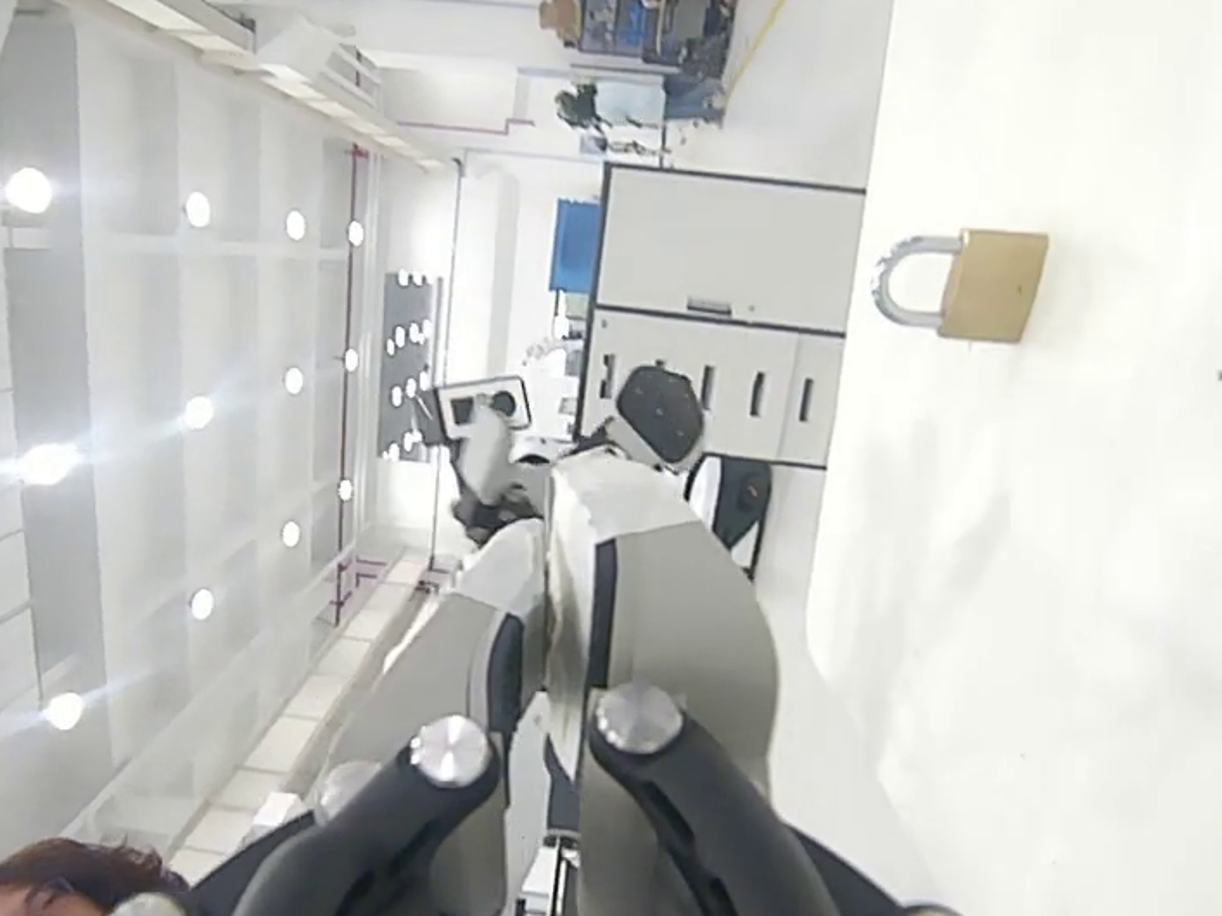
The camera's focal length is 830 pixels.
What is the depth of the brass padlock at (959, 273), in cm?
33.2
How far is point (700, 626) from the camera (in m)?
0.101
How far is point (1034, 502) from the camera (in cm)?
31.0
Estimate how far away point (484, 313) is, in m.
6.460
